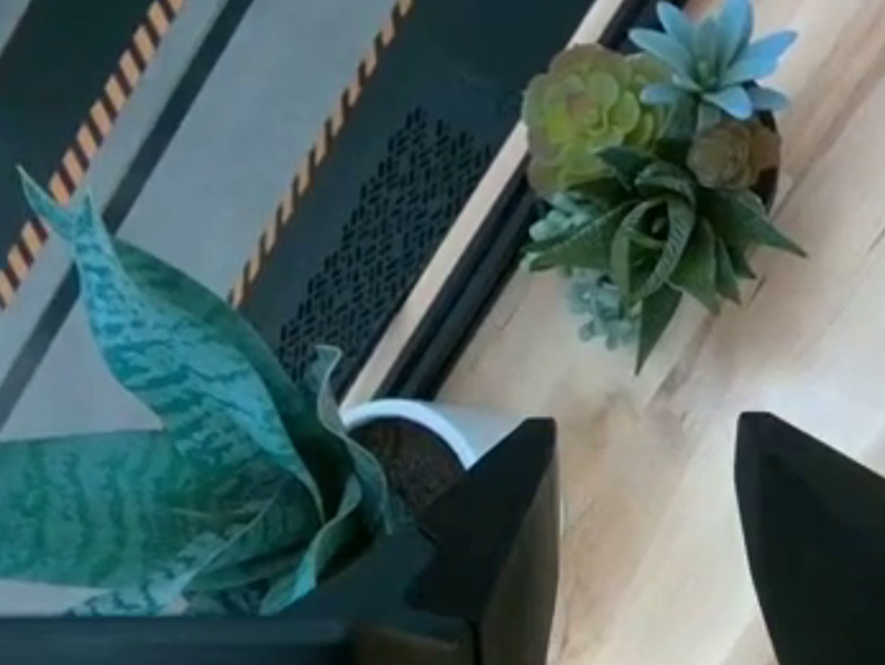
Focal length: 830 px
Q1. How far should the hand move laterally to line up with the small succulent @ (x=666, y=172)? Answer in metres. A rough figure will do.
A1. 0.02 metres right

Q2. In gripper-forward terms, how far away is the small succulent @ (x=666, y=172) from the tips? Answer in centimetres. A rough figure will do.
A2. 18 centimetres

